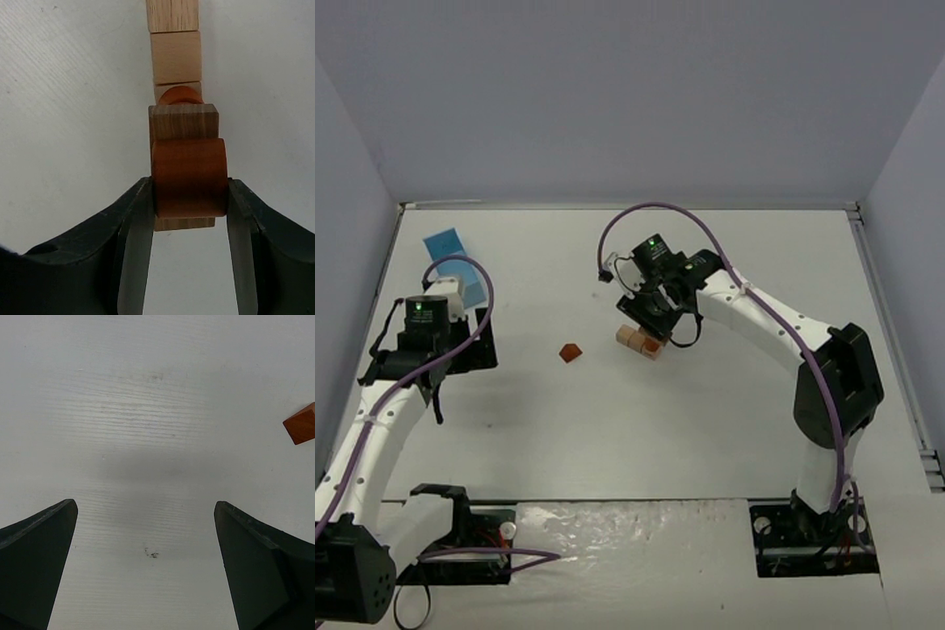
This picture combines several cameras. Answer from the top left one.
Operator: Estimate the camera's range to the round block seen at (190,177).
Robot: Roughly 13.6 centimetres.
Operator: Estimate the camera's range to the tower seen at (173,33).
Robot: Roughly 20.1 centimetres.
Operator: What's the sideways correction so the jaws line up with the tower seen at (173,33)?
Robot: About 1.0 centimetres left, I think.
